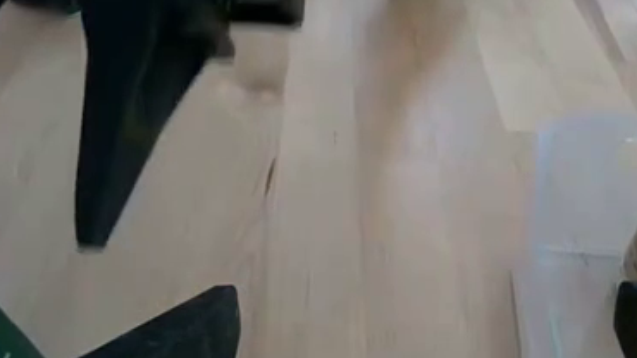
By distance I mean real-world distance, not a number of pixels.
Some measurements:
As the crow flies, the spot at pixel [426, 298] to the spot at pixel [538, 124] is sixteen centimetres.
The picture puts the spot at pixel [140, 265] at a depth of twenty-eight centimetres.
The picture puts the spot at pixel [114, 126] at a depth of sixteen centimetres.
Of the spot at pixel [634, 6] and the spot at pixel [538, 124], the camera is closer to the spot at pixel [538, 124].
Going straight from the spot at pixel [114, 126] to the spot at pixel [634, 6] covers forty-five centimetres.
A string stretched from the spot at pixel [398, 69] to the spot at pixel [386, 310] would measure twenty centimetres.
